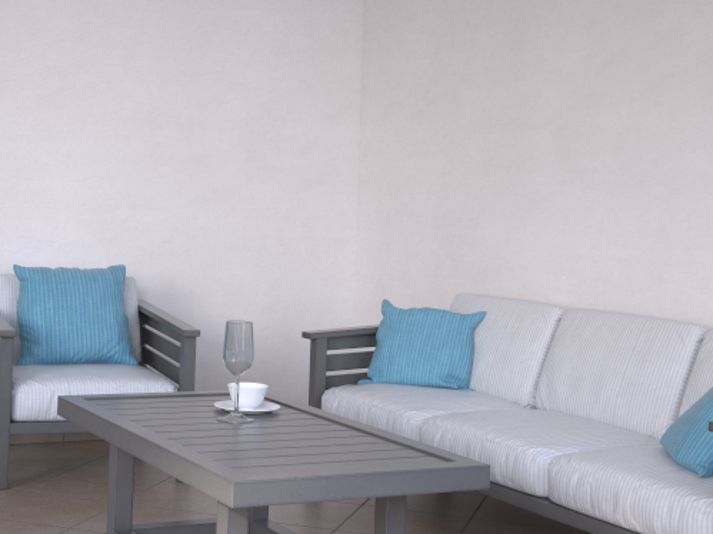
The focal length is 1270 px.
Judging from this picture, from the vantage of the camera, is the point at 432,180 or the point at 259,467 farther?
the point at 432,180

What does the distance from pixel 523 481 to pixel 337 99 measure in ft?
9.13

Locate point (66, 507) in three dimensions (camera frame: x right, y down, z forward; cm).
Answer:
(-103, 85, 449)

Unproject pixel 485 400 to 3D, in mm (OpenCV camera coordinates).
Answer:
(464, 484, 4789)

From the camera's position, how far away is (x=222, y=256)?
600cm

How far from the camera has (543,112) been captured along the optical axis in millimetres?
5171

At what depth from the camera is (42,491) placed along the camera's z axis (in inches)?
185

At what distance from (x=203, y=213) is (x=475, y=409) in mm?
1855

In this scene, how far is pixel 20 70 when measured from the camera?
5.43m

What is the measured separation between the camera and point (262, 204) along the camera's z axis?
6.10 m

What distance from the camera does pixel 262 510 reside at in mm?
4039

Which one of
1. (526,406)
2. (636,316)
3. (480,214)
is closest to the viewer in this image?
(636,316)

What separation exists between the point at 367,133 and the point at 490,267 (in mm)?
1174

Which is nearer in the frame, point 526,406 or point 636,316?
point 636,316

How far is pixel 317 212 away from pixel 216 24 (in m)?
1.05

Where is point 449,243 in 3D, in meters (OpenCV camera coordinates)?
(0.41, -0.11, 5.71)

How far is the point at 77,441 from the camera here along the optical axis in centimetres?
568

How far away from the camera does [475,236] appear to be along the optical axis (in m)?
5.56

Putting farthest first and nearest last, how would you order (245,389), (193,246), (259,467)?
(193,246) > (245,389) > (259,467)

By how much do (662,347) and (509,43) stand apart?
161cm

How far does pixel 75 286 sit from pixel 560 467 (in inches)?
88.4

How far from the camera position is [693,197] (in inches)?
178

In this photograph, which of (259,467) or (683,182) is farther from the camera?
(683,182)
